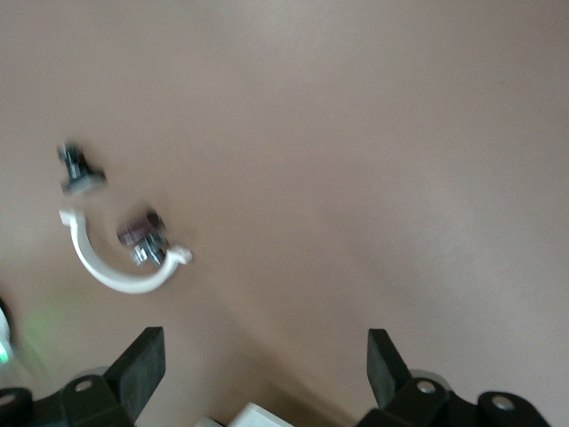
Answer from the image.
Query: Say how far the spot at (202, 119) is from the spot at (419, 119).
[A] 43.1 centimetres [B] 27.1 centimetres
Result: B
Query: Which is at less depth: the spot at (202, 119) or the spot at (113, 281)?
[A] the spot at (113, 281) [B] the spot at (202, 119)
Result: B
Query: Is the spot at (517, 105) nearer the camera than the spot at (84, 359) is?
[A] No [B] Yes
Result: B
